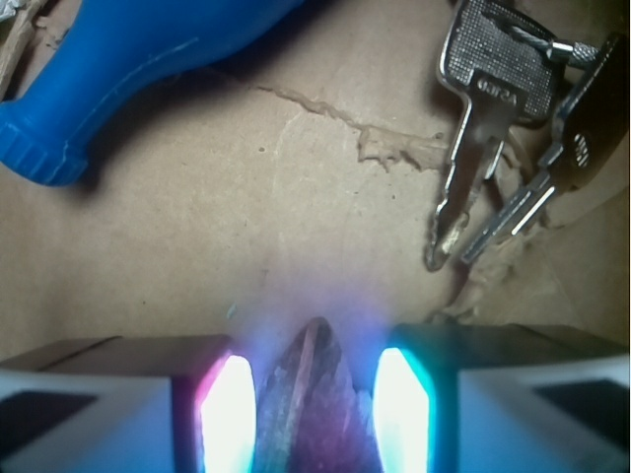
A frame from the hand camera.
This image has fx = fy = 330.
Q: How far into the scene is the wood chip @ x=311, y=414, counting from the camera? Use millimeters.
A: The camera is 65 mm from the wood chip @ x=311, y=414.
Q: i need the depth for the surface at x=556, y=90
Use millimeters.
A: It's about 58 mm away.
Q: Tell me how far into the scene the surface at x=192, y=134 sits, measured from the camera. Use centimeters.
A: It's roughly 6.6 cm from the lens.
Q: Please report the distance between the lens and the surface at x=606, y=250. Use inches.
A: 2.4 in, roughly.
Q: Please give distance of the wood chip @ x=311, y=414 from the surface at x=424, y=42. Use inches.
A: About 3.1 in apart.
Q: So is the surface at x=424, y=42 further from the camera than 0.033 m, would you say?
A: Yes.
